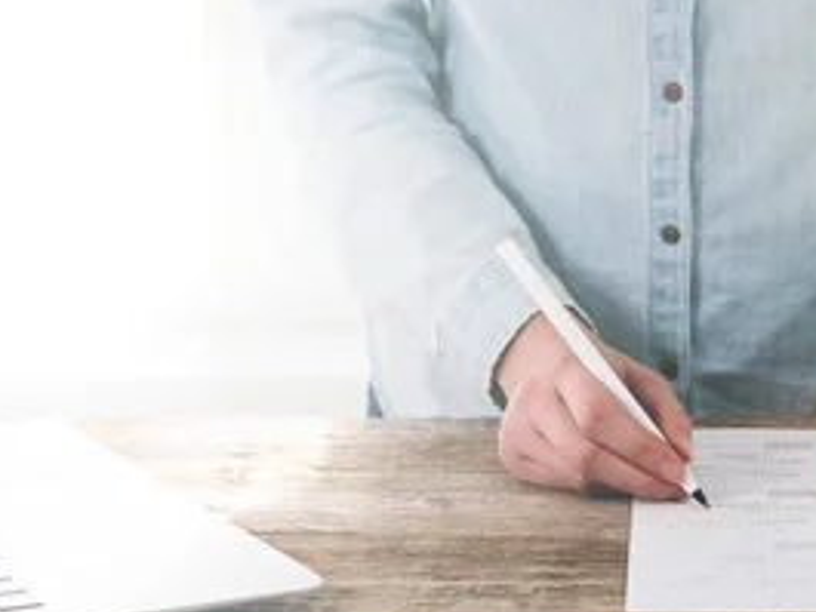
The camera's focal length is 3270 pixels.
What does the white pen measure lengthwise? 0.13 m
